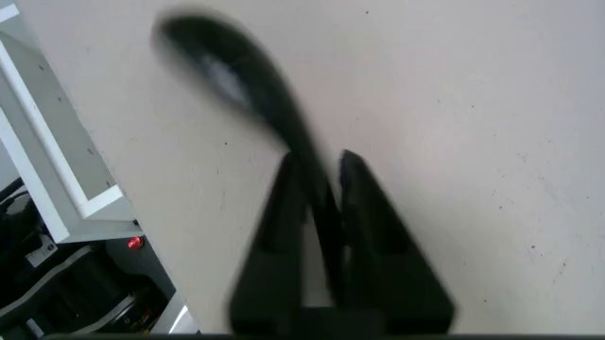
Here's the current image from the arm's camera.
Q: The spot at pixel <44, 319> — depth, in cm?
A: The depth is 60.3cm.
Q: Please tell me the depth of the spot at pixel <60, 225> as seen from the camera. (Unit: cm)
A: Its depth is about 34.7cm.
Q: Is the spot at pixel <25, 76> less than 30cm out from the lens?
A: No.
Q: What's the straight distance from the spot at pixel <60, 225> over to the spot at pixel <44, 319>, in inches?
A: Approximately 16.2in.
